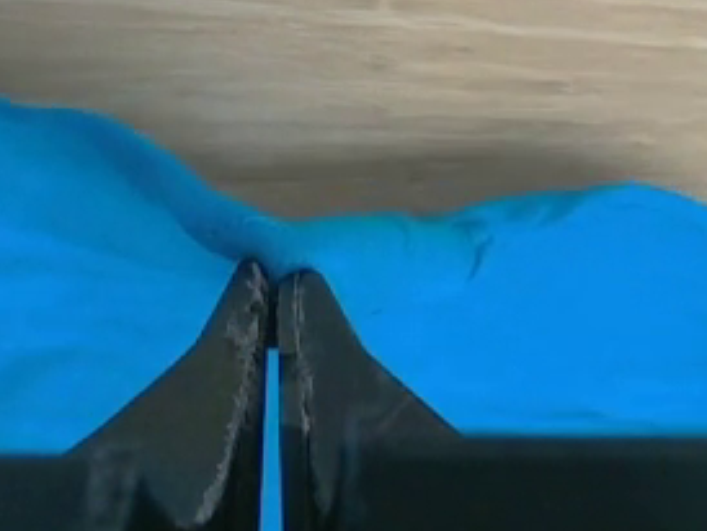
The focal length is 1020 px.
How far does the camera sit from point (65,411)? 31.8 cm
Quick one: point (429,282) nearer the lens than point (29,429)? no
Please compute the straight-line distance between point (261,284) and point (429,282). 23.2 cm
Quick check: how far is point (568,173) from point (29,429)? 23.6 cm
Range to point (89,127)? 29.5 cm
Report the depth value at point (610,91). 42.7 cm
